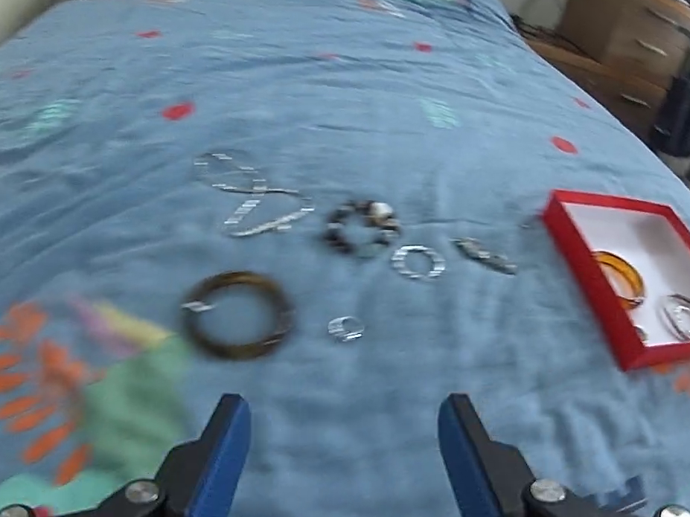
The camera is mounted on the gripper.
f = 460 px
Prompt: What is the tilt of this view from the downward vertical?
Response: 45 deg

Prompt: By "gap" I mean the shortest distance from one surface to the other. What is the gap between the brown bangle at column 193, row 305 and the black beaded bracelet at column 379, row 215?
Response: 67 millimetres

